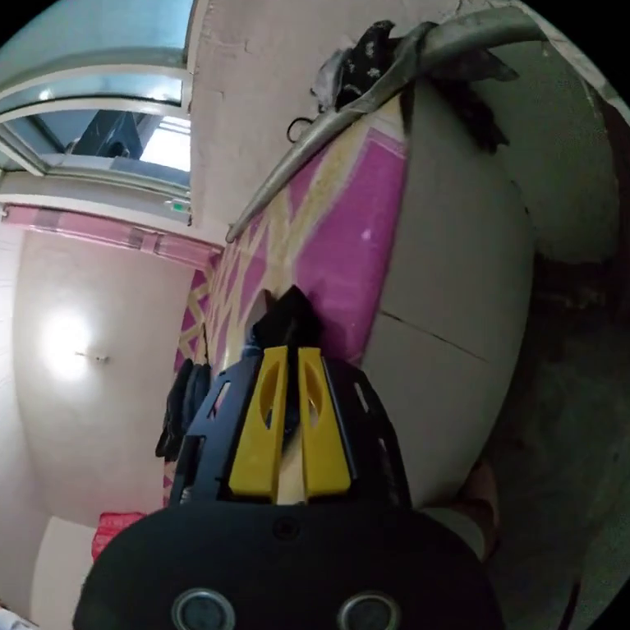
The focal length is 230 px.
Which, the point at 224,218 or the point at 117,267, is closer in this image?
the point at 224,218

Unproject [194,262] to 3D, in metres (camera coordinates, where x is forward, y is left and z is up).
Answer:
(1.818, 1.019, 0.478)

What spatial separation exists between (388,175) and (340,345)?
163mm

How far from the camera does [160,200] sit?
46.78 inches

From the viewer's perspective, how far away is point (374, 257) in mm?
192

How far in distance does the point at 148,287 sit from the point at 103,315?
54.3cm

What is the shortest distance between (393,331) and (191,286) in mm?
2310

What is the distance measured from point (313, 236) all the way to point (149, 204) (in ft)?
4.85

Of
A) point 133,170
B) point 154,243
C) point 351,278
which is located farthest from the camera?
point 154,243

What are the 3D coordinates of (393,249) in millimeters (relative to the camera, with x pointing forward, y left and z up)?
(192, -67, 57)

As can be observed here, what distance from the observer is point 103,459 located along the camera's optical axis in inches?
64.47

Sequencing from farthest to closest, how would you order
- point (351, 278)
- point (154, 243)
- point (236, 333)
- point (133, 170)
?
point (154, 243) → point (133, 170) → point (236, 333) → point (351, 278)

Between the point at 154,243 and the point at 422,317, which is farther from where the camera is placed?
the point at 154,243

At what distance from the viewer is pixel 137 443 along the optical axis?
1.86m

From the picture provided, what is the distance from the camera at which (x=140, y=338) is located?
1.89 metres

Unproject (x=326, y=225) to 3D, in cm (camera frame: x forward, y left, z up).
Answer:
(28.1, -1.5, 11.1)

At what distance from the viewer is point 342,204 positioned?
25.5cm

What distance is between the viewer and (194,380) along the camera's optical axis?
77.5 cm

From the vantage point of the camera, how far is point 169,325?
2025 mm

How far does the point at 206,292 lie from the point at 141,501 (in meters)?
2.87

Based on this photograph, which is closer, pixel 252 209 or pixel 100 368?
pixel 252 209

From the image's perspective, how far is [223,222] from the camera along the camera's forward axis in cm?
117.7

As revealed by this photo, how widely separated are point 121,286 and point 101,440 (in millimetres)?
1777
